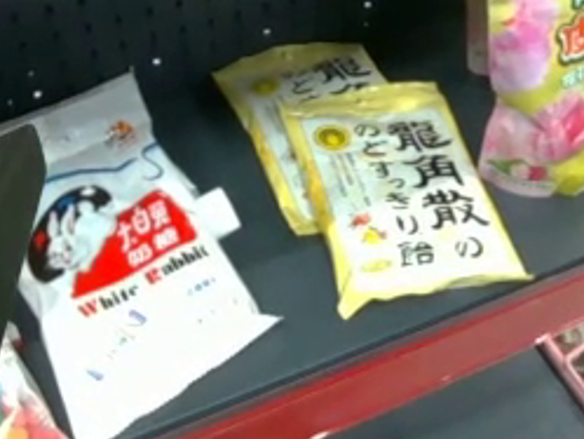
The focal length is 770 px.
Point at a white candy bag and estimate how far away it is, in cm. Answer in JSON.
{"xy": [130, 282], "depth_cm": 46.4}
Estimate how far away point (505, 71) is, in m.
0.501
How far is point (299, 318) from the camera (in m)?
0.492
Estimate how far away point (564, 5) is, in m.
0.480
